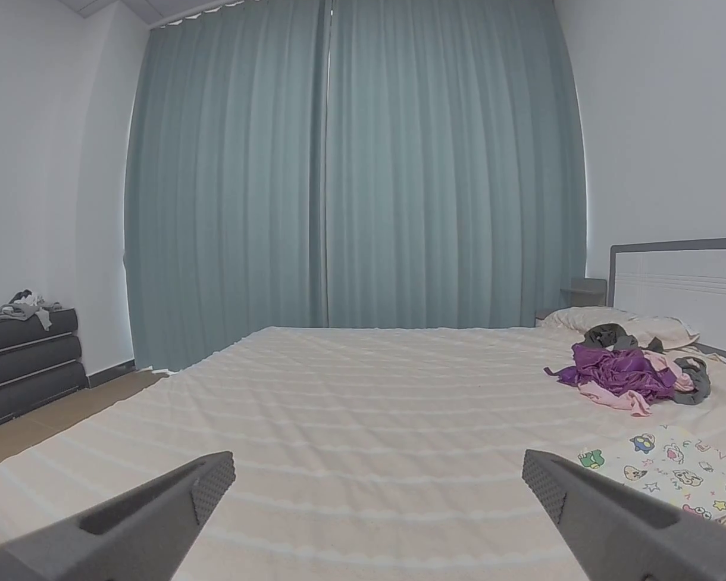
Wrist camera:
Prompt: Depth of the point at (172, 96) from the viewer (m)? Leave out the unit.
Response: 1.92

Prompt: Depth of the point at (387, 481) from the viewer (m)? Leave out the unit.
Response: 0.41

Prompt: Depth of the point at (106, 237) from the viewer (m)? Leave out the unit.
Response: 1.85

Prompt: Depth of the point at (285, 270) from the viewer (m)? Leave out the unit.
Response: 1.91

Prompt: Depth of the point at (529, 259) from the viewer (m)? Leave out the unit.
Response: 1.81

